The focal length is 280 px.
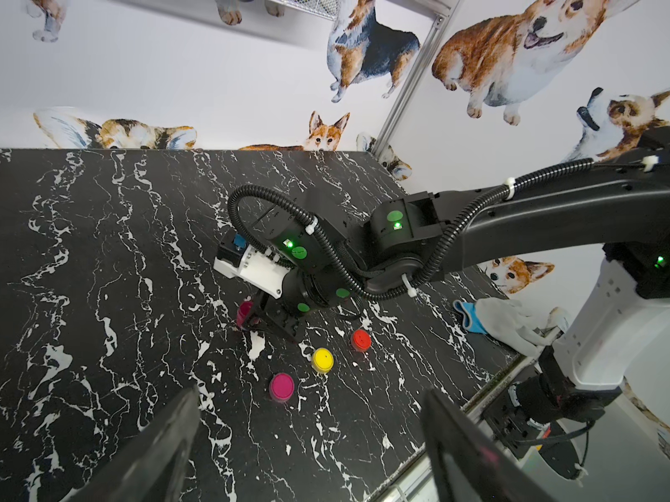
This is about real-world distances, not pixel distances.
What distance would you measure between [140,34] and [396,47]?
2.124 ft

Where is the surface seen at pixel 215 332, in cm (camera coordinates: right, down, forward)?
(-17.5, 11.1, 39.8)

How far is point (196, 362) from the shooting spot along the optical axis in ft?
1.195

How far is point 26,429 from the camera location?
0.263 m

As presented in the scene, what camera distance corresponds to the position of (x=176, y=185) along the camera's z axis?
542mm

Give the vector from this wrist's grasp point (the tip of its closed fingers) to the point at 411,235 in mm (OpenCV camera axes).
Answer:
(76, -62, 166)

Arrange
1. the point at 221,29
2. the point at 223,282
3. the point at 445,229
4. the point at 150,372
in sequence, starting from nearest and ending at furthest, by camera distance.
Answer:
the point at 445,229
the point at 150,372
the point at 223,282
the point at 221,29

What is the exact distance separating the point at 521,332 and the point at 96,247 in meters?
0.816

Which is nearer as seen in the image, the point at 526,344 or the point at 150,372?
the point at 150,372

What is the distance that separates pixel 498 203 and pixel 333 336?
314mm

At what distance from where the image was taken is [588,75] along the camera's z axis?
0.640 m

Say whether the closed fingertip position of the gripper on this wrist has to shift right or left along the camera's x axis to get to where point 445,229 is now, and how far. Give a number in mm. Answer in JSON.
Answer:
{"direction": "right", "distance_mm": 102}

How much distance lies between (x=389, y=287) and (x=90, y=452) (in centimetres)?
34.4

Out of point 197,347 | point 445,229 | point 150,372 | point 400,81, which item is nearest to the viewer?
point 445,229

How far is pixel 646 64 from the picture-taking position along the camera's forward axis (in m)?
0.583

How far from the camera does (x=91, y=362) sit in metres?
0.317

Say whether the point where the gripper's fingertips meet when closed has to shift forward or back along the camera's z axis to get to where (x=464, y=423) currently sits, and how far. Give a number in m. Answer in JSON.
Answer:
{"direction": "back", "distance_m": 0.017}

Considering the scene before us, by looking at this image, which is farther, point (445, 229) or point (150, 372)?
point (150, 372)

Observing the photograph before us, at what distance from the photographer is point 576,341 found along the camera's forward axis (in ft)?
1.315

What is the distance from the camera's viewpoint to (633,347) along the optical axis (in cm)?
36.6

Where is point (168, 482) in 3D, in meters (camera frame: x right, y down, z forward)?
(-0.047, 0.061, 0.077)

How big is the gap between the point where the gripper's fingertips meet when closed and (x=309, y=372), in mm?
345

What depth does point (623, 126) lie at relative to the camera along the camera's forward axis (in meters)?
0.618

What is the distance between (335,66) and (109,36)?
0.502 m

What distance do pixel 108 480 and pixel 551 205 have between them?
0.303 m

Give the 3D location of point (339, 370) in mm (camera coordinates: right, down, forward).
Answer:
(5, 173, 441)

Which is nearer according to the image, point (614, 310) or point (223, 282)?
point (614, 310)
